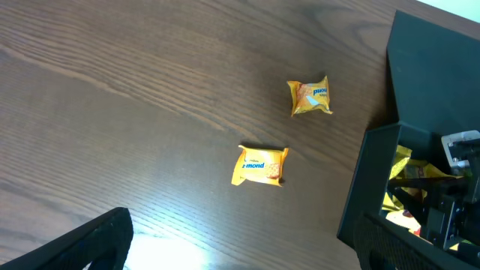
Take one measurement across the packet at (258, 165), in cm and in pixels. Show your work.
Actual size: about 6.9 cm
Opposite edges: (236, 164), (282, 167)
Apparent size = sqrt((282 - 236)^2 + (167 - 164)^2) = 46 px
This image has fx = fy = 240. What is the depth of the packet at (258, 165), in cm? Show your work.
Distance = focal length * actual size / apparent size = 240 * 6.9 / 46 = 36.0 cm
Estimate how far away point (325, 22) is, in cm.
43.4
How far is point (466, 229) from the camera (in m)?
0.27
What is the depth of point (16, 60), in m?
0.39
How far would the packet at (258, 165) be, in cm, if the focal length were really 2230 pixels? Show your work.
Distance = focal length * actual size / apparent size = 2230 * 6.9 / 46 = 334.5 cm
